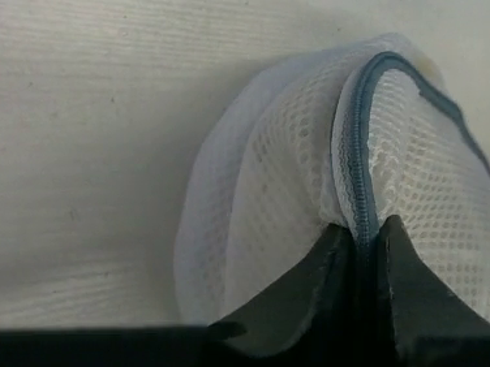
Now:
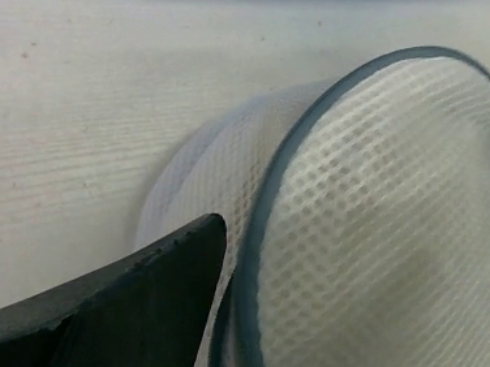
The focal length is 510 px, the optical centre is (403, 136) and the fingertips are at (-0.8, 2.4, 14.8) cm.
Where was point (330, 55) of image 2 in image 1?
[408, 4]
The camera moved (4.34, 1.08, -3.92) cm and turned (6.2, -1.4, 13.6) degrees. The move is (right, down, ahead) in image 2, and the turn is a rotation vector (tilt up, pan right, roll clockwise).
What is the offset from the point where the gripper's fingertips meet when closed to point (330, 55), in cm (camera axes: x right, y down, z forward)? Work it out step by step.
Same point in image 1: (408, 4)
Lens distortion: small
Corrected for the turn = (408, 4) rotated by (-6.2, 1.4, -13.6) degrees = (396, 62)
Disparity in x = 396 - 330 = 66 px
Pixels from centre = 396 - 403 = -7 px
Depth = (focal length * move right - pixels from centre * move ahead) / disparity = (510 * 4.34 - (-7) * (-3.92)) / 66 = (2213.4 - 27.44) / 66 = 2185.96 / 66 = 33.1 cm
Right of the camera = (x - centre x) * depth / focal length = (330 - 403) * 33.1 / 510 = -4.7 cm
Down from the camera = (y - centre y) * depth / focal length = (55 - 136) * 33.1 / 510 = -5.3 cm
From the fingertips = (right, down, depth) - fingertips = (-4.7, -5.3, 33.1) - (-0.8, 2.4, 14.8) = (-3.9, -7.7, 18.3) cm
Between the fingers? no
